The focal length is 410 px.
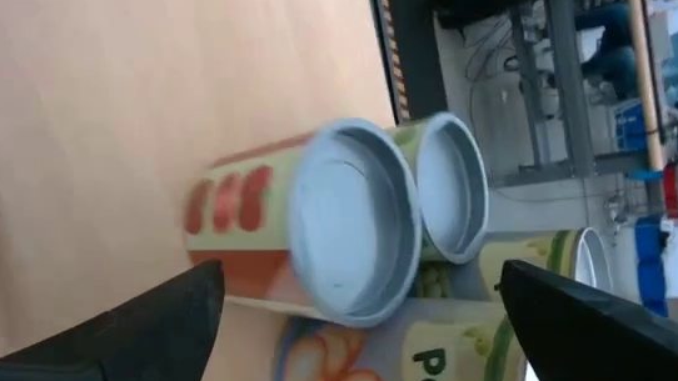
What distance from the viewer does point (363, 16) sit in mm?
239

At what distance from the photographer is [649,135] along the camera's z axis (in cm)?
217.7

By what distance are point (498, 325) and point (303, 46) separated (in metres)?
0.15

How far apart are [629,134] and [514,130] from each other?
639 millimetres

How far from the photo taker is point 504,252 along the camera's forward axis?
171mm

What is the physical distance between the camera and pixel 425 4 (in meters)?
2.09

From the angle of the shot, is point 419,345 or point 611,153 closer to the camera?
point 419,345

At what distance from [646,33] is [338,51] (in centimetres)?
242.3

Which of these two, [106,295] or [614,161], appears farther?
[614,161]

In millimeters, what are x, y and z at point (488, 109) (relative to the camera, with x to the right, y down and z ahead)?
(909, -493, 2507)

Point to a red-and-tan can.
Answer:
(310,229)

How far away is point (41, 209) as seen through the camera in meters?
0.12

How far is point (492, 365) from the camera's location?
0.376 feet

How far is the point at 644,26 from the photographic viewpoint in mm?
1991

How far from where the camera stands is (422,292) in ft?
0.58

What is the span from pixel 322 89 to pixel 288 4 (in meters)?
0.04

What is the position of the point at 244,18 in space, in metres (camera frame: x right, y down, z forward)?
(-0.040, -0.074, 0.176)

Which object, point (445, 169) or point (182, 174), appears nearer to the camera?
point (182, 174)
